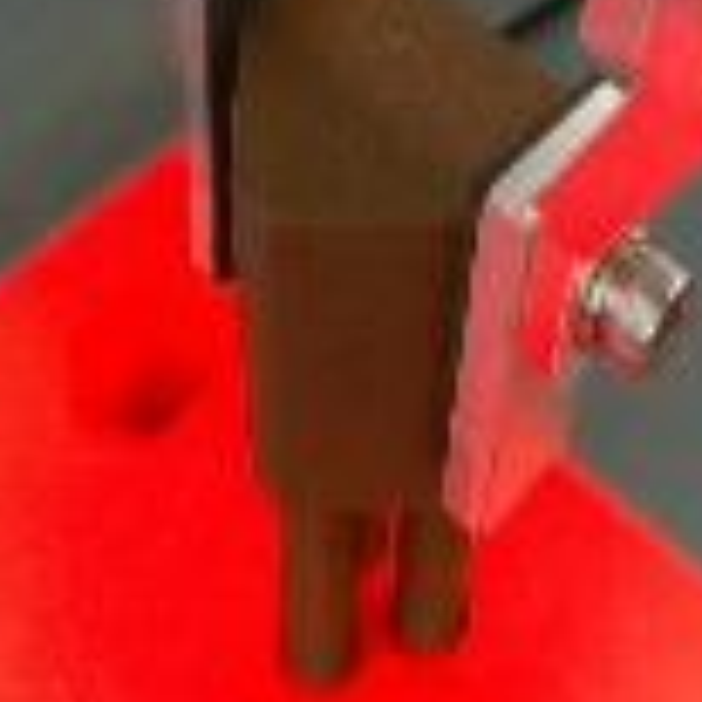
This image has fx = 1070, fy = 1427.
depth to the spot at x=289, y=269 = 5 in
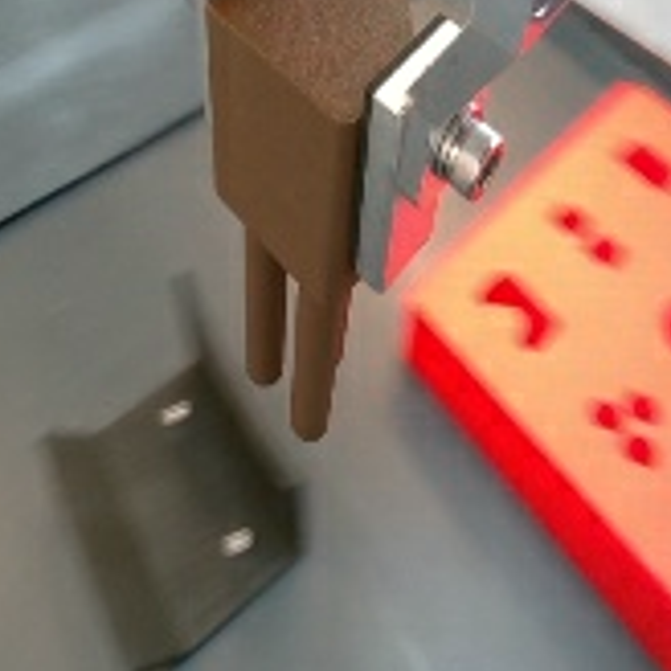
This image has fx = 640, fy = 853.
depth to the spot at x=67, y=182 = 19 in
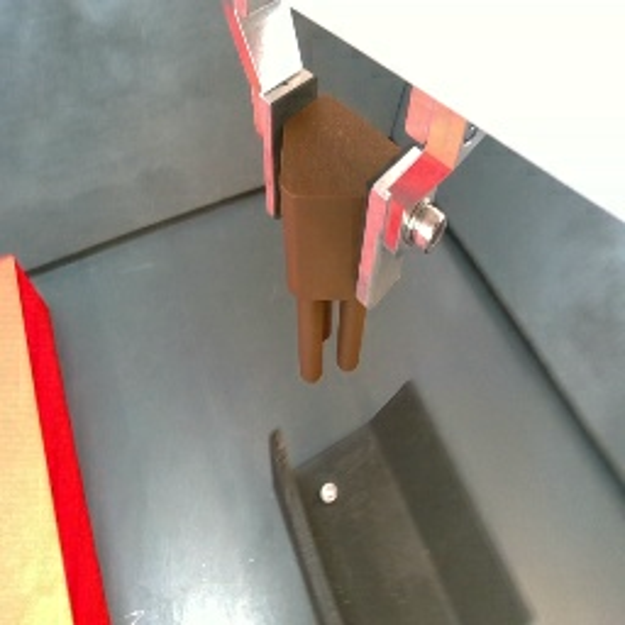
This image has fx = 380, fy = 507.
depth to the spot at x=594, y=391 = 11 in
